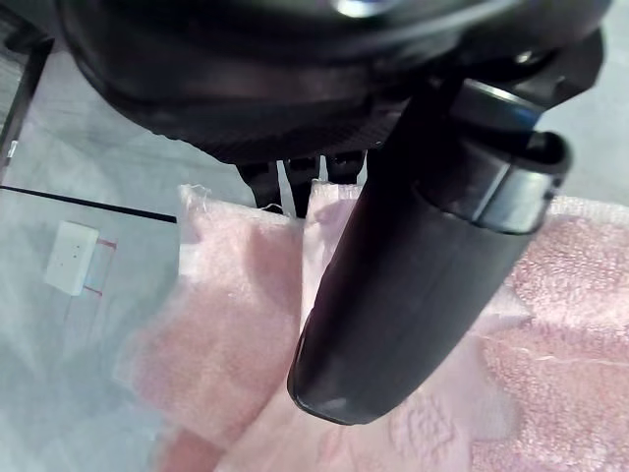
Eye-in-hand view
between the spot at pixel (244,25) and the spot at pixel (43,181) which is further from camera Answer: The spot at pixel (43,181)
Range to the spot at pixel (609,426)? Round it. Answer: 10 centimeters
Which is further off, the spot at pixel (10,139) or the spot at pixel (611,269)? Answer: The spot at pixel (10,139)
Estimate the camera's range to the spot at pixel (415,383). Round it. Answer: 7 centimeters
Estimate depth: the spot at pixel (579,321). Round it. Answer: 11 centimeters
